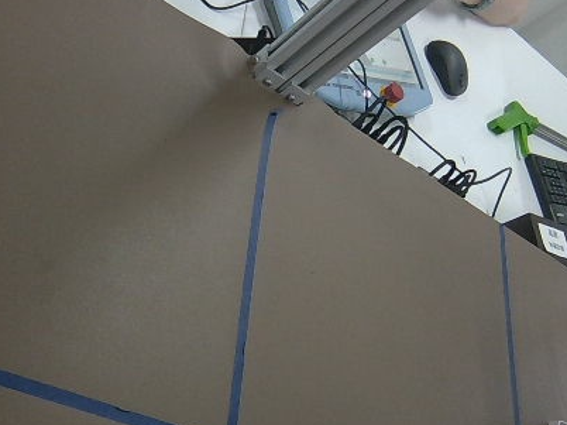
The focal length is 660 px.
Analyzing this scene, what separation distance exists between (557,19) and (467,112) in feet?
5.203

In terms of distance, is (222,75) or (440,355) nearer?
(222,75)

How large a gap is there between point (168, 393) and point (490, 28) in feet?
3.888

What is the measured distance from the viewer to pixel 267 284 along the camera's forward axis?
0.591 metres

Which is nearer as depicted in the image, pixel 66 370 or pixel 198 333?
pixel 66 370

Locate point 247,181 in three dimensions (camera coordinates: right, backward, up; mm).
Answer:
(-34, -625, 29)

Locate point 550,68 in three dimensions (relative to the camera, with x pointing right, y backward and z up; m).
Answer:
(0.607, -1.561, 0.327)

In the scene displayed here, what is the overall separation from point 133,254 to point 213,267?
0.077 m

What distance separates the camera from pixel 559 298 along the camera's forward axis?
0.943 meters

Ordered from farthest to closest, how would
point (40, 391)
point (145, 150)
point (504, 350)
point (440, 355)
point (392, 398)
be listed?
point (504, 350)
point (440, 355)
point (392, 398)
point (145, 150)
point (40, 391)

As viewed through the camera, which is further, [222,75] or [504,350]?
[504,350]

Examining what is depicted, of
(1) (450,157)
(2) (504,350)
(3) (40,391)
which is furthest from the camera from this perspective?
(1) (450,157)

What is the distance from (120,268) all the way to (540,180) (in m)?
0.985

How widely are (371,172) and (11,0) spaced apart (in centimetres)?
41.8

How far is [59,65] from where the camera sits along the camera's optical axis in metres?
0.534

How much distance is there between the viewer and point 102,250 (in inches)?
19.42

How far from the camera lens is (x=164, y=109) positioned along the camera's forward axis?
1.941 feet

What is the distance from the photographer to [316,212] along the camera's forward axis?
67.4 centimetres

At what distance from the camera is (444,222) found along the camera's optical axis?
0.825 m

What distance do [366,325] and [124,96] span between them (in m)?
0.320

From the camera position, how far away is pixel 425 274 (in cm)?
75.6

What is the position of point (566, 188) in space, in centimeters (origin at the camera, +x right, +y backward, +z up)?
(54.9, -132.6, 4.6)

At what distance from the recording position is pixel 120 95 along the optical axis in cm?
56.4
